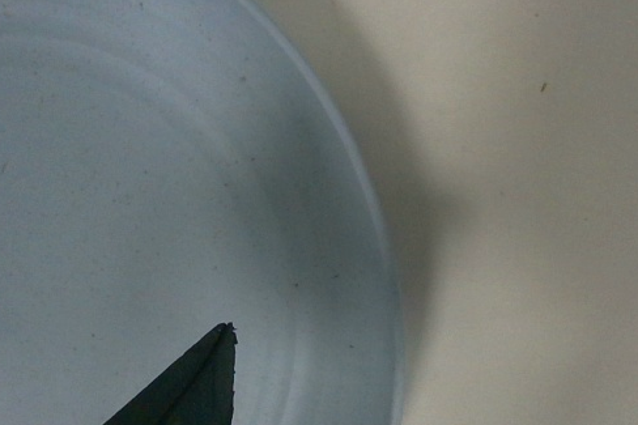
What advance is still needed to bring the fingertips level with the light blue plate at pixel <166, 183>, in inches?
About 1.9 inches

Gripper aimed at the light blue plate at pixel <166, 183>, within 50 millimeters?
No

